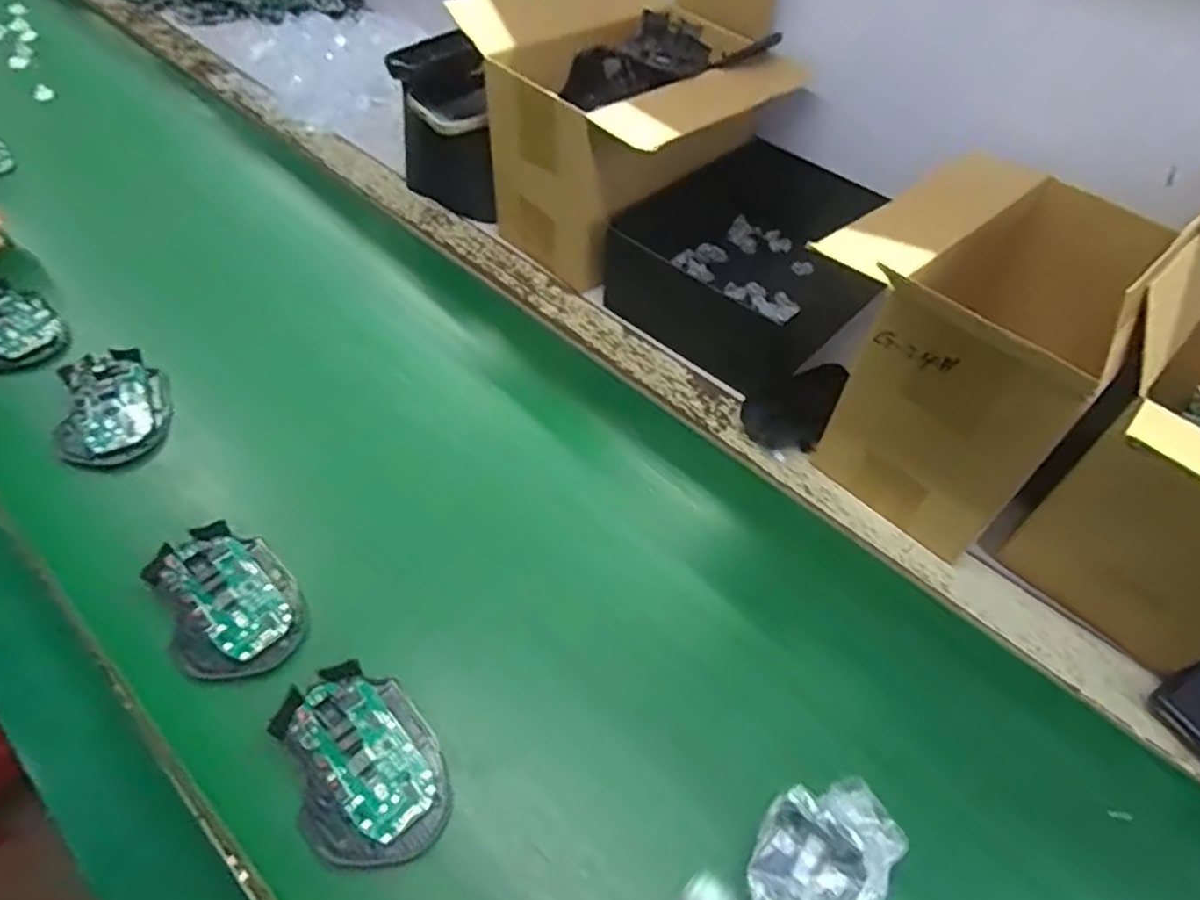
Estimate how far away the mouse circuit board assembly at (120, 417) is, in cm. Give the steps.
Edges: (113, 349), (113, 470)
True size ≈ 9.3 cm
Size in pixels = 470 - 349 = 121 px
Focal length ≈ 690 px
Depth = focal length × true size / size in pixels = 690 × 9.3 / 121 = 53.0 cm
